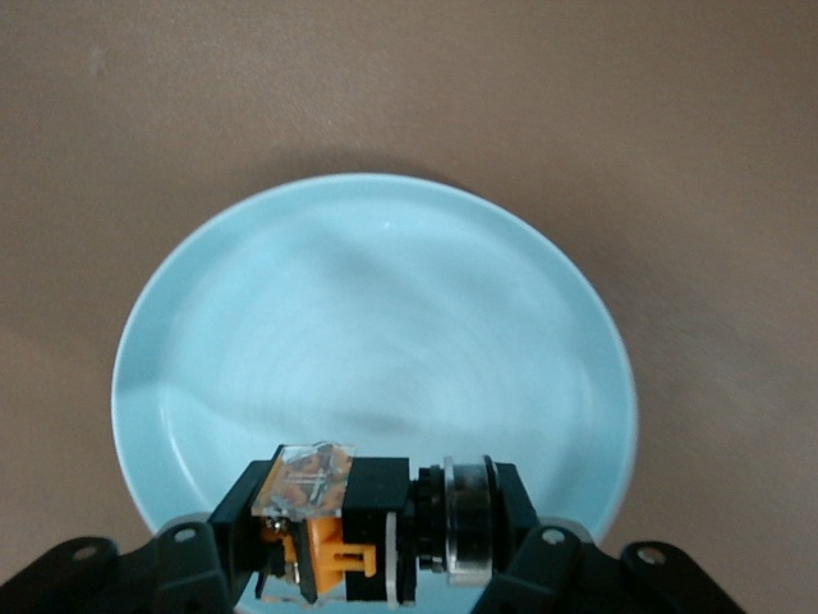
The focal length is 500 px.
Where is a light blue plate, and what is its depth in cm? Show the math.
Location: (387, 314)
Edge pixels: (120, 349), (627, 358)
Span in pixels = √((627 - 120)² + (358 - 349)²) = 507 px
True span ≈ 17.4 cm
Distance = focal length · true span / span in pixels = 500 · 17.4 / 507 = 17.2 cm
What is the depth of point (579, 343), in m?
0.18
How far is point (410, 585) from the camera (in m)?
0.13
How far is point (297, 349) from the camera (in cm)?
18.5
